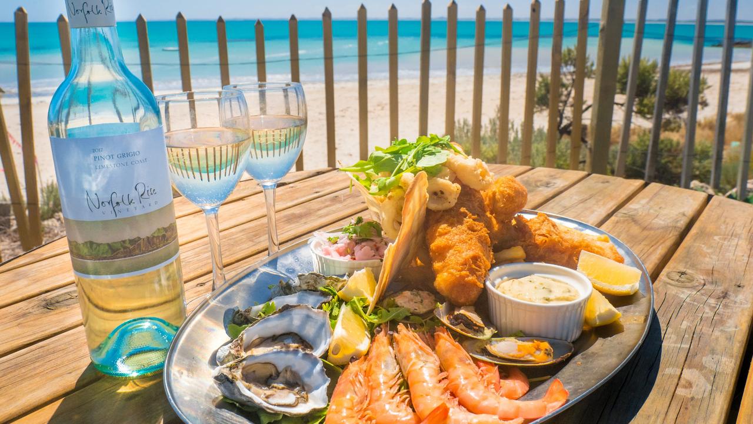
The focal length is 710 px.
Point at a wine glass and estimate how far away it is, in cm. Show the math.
Location: (206, 153)
Opposite edges: (202, 91), (215, 287)
Size in the image = √((215 - 202)² + (287 - 91)²) = 196 px
Physical size ≈ 17.2 cm
Depth = focal length × physical size / size in the image = 710 × 17.2 / 196 = 62.3 cm
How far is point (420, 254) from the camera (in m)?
0.755
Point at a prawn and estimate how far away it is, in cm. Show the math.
Location: (480, 393)
Opposite edges: (437, 355), (545, 414)
Size in the image = √((545 - 437)² + (414 - 355)²) = 123 px
Physical size ≈ 9.6 cm
Depth = focal length × physical size / size in the image = 710 × 9.6 / 123 = 55.4 cm
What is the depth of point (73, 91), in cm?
55.4
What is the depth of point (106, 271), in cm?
55.8
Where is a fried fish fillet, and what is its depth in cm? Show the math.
Location: (459, 247)
Opposite edges: (457, 304), (462, 185)
Size in the image = √((462 - 457)² + (304 - 185)²) = 119 px
Physical size ≈ 11.8 cm
Depth = focal length × physical size / size in the image = 710 × 11.8 / 119 = 70.4 cm
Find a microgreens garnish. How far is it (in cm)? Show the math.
Location: (402, 161)
Opposite edges: (355, 178), (452, 145)
Size in the image = √((452 - 355)² + (178 - 145)²) = 102 px
Physical size ≈ 10.7 cm
Depth = focal length × physical size / size in the image = 710 × 10.7 / 102 = 74.5 cm
